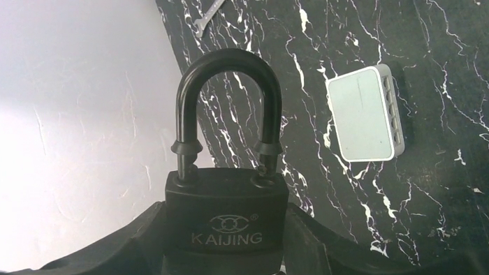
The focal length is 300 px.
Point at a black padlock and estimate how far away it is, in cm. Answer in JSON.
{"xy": [226, 202], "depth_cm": 12.5}
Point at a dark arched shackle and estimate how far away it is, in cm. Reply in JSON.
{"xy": [226, 59], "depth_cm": 11.1}
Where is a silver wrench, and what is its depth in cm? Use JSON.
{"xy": [202, 21], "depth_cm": 57.6}
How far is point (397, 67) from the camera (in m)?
0.314
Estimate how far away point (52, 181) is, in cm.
61.7
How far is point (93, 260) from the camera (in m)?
0.078
